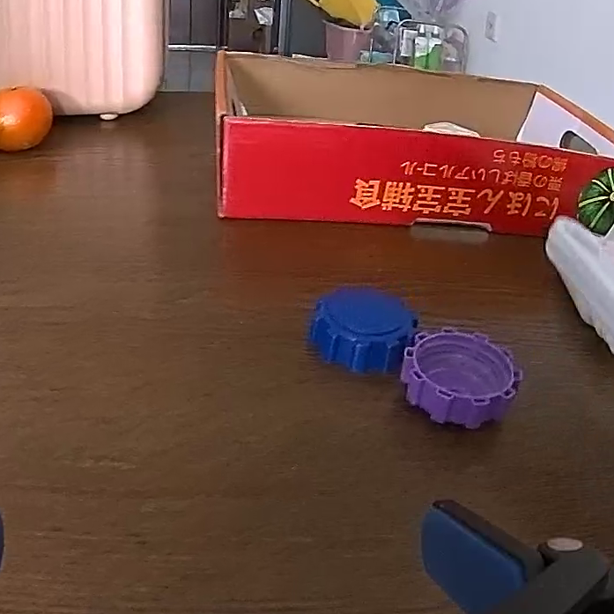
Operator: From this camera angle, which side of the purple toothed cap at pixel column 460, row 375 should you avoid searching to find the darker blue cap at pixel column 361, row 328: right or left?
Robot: Right.
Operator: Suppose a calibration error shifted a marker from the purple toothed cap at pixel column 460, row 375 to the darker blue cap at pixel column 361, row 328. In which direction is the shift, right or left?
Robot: Left.
